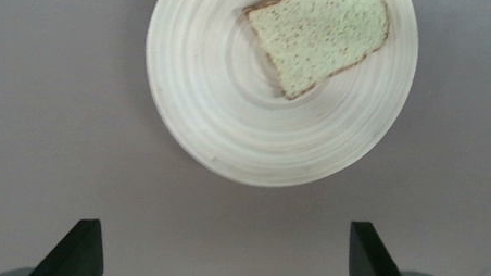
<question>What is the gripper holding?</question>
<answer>Nothing</answer>
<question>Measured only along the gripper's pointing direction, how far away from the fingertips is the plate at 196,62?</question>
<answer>Around 309 mm</answer>
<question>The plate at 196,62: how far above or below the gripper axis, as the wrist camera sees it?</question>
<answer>63 mm up</answer>
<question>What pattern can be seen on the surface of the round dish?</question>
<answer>It has fine concentric rings running around it.</answer>
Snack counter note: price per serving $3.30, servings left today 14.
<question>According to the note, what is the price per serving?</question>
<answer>The price per serving is $3.30.</answer>
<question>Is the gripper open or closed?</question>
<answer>The gripper is open, with its two fingers far apart.</answer>
